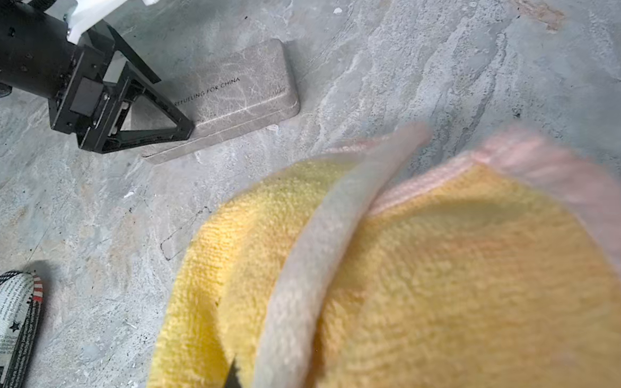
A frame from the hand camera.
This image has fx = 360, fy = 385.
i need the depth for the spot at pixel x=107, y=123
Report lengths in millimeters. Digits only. 256
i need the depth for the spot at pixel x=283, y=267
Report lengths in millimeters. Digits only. 87
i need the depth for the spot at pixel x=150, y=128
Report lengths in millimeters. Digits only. 310
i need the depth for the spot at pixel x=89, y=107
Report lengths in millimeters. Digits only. 245
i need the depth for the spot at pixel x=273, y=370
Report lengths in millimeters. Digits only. 75
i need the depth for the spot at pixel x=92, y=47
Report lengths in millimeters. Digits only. 237
